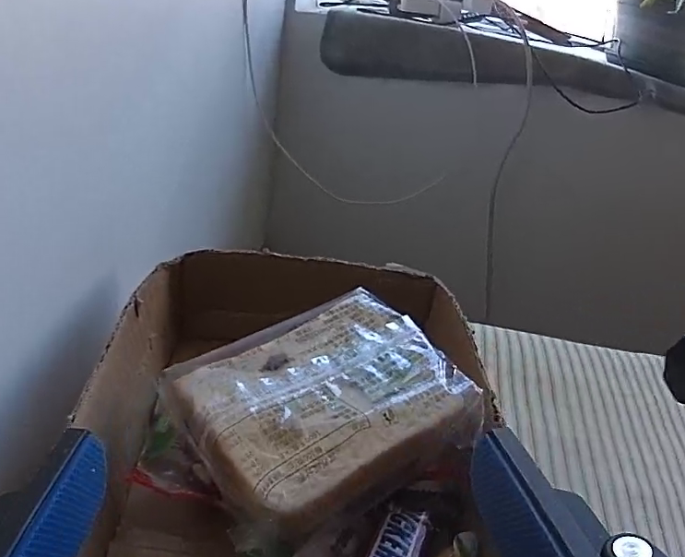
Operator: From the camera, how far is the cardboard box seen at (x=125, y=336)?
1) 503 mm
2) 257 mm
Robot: 2) 257 mm
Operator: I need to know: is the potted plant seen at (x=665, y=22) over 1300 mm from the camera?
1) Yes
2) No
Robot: 2) No
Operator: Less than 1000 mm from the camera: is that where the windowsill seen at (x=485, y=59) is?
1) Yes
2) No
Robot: 1) Yes
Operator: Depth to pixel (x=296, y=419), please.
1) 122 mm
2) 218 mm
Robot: 2) 218 mm
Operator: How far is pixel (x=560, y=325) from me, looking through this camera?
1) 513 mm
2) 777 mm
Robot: 2) 777 mm
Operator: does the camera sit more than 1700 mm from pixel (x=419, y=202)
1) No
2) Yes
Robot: 1) No
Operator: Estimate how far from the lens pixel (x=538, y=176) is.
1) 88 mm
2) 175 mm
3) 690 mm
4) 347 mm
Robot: 3) 690 mm
